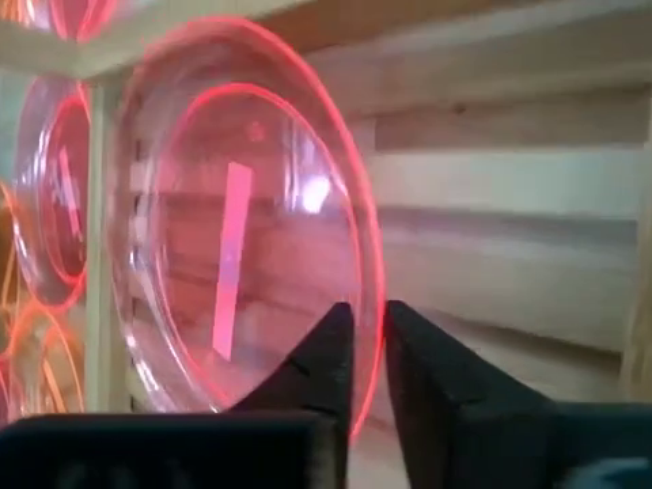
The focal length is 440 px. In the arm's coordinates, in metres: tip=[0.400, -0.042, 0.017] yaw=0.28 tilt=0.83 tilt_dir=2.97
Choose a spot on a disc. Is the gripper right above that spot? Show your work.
Disc: at (246, 243)
Going straight down, the gripper lands at: (413, 311)
Error right in the image ≈ -0.068 m
Error up in the image ≈ 0.017 m
Image right, in the arm's axes = (cos(yaw), sin(yaw)) = (cos(0.28), sin(0.28)) = (0.961, 0.276)
Image up, in the arm's axes = (-sin(yaw), cos(yaw)) = (-0.276, 0.961)
Move = error right × image right + error up × image up = -0.068 × (0.961, 0.276) + 0.017 × (-0.276, 0.961) = (-0.070, -0.002) m
New position = tip + move = (0.400, -0.042) + (-0.070, -0.002) = (0.330, -0.044) m
Length of the move = √((-0.070)² + (-0.002)²) = 0.070 m
Lined up (within 0.02 m)? 0.070 ≥ 0.02, so no
